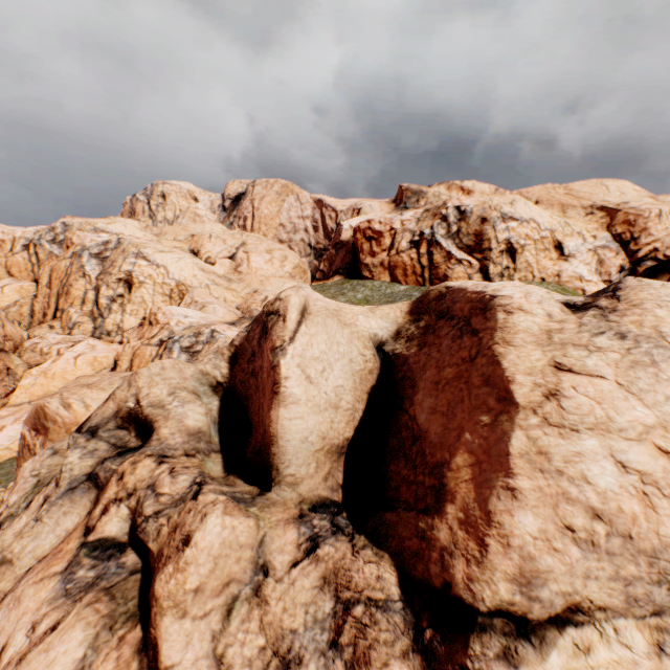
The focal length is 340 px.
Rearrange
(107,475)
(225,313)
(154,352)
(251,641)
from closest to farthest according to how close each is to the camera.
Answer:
(251,641), (107,475), (154,352), (225,313)

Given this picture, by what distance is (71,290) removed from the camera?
40.7 m

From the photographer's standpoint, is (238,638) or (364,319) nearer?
(238,638)

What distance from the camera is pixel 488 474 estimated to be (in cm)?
251

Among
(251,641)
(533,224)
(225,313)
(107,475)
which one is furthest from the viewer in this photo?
(533,224)

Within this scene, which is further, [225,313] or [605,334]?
[225,313]

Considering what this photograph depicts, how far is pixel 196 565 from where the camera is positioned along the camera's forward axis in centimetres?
273

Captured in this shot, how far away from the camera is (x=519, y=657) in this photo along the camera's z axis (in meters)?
1.87

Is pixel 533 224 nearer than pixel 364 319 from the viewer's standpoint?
No

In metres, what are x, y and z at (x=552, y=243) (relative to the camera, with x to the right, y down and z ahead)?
(35.06, -14.78, 54.06)

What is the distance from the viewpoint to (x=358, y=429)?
4496mm

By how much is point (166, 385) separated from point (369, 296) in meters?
50.8

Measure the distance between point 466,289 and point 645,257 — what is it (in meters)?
67.4

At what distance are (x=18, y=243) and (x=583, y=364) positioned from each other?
70.9 metres

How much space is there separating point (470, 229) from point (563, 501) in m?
58.4

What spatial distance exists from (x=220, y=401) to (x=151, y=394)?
1.12 m

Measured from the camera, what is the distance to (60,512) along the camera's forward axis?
4.64m

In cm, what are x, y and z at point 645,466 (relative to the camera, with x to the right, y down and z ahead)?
(197, 83, 213)

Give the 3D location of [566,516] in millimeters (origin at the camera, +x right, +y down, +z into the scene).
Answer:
(1460, 1144, 2109)

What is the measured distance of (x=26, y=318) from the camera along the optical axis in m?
44.3

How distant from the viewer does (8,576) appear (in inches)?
163

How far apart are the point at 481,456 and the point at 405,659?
1424 millimetres

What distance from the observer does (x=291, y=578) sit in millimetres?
2912
